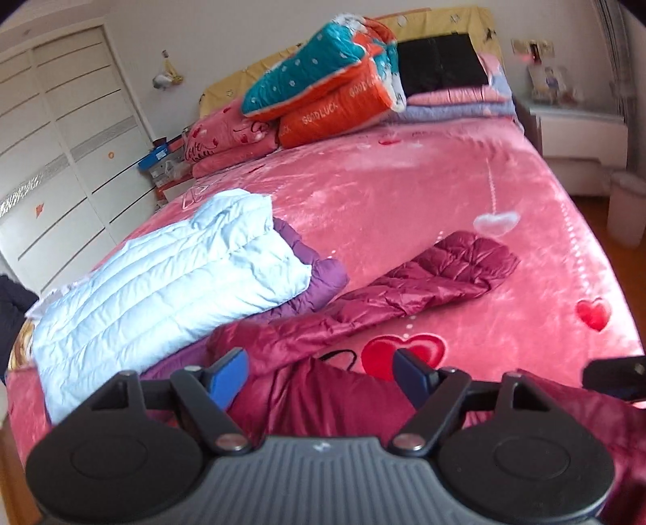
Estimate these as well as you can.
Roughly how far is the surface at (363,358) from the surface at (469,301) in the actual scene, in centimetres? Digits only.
13.8

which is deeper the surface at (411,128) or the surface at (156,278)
surface at (411,128)

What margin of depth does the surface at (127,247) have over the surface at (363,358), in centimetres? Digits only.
7.4

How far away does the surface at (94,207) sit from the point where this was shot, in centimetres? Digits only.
169.3

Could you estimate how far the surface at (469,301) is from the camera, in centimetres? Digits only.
31.5

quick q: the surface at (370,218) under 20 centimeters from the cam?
no

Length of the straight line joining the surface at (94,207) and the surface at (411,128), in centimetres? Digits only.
213.2

